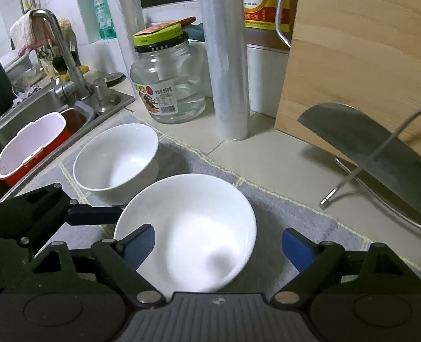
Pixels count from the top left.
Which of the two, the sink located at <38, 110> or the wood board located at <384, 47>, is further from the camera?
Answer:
sink
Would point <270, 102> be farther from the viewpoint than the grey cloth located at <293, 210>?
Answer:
yep
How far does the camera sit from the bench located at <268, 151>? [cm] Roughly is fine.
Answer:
30
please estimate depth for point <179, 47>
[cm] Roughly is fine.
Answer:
29
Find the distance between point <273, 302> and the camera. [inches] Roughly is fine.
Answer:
2
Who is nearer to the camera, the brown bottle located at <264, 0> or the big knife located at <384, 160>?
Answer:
big knife
